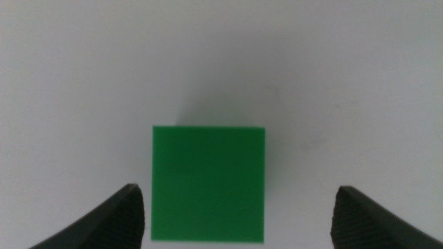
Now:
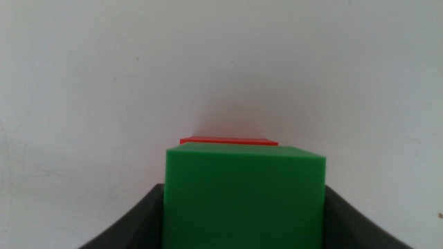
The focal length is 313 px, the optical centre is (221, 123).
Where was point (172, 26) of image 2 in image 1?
out of view
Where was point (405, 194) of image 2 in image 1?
out of view
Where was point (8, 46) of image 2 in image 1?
out of view
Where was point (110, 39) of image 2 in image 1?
out of view
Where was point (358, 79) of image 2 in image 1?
out of view
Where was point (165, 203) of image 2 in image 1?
on the gripper
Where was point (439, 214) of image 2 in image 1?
out of view
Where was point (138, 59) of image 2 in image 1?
out of view
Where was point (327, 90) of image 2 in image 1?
out of view
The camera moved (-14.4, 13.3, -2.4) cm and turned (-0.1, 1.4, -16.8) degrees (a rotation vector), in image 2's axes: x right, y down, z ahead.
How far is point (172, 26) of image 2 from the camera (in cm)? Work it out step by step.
Same point in image 1: out of view, so can't triangulate
Depth ≈ 20.6 cm
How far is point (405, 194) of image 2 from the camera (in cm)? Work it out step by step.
Same point in image 1: out of view, so can't triangulate
Depth ≈ 21.3 cm
